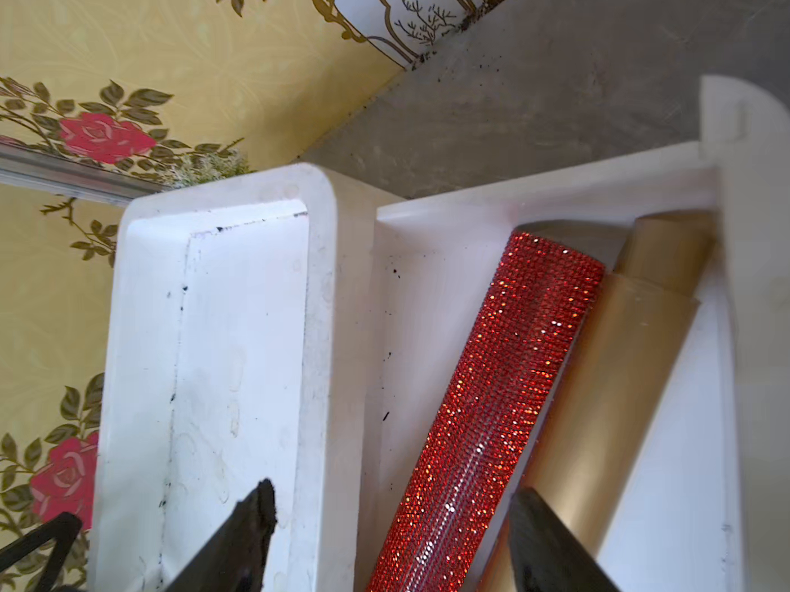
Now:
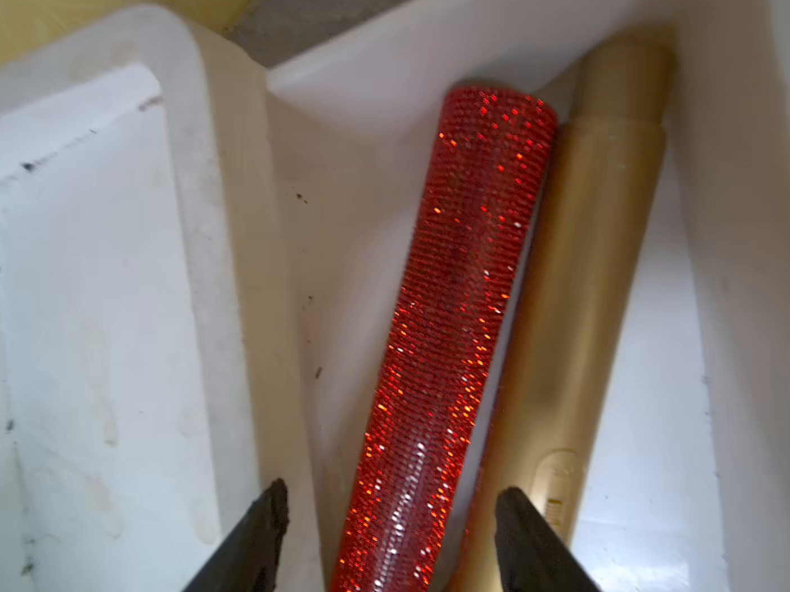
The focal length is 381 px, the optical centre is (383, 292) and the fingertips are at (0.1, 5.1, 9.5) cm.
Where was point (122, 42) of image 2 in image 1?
[291, 184]
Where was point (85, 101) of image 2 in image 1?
[263, 208]
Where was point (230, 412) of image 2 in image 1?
[311, 442]
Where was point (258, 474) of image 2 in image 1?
[322, 493]
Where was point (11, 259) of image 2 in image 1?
[197, 284]
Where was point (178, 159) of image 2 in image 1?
[311, 265]
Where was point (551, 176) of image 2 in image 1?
[590, 315]
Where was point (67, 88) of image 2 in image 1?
[255, 203]
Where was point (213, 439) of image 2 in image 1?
[298, 457]
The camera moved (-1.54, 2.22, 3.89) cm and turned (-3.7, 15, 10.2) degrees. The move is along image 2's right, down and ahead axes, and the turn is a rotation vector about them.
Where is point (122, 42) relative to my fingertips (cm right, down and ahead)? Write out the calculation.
In image 1: (291, 184)
Lens distortion: small
Without the rotation = (291, 184) rotated by (3.7, -15, -10.2) degrees = (149, 173)
Disparity in y = 173 - 42 = 131 px
Pixels from centre = 173 - 292 = -119 px
Depth = (focal length * move down - pixels from centre * move ahead) / disparity = (381 * 2.22 - (-119) * 3.89) / 131 = (845.82 - (-462.91)) / 131 = 1308.73 / 131 = 10.0 cm
Right of the camera: about -6.9 cm
Down from the camera: about -6.1 cm
Offset = (right, down, depth) - fingertips = (-6.9, -6.1, 10.0) - (0.1, 5.1, 9.5) = (-7.0, -11.2, 0.5) cm
Between the fingers? no
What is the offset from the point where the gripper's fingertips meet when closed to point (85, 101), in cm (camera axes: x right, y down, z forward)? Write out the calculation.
In image 1: (263, 208)
Lens distortion: small
Without the rotation = (263, 208) rotated by (3.7, -15, -10.2) degrees = (119, 204)
Disparity in y = 204 - 101 = 103 px
Pixels from centre = 204 - 292 = -88 px
Depth = (focal length * move down - pixels from centre * move ahead) / disparity = (381 * 2.22 - (-88) * 3.89) / 103 = (845.82 - (-342.32)) / 103 = 1188.14 / 103 = 11.5 cm
Right of the camera: about -9.0 cm
Down from the camera: about -5.4 cm
Offset = (right, down, depth) - fingertips = (-9.0, -5.4, 11.5) - (0.1, 5.1, 9.5) = (-9.1, -10.5, 2.0) cm
Between the fingers? no
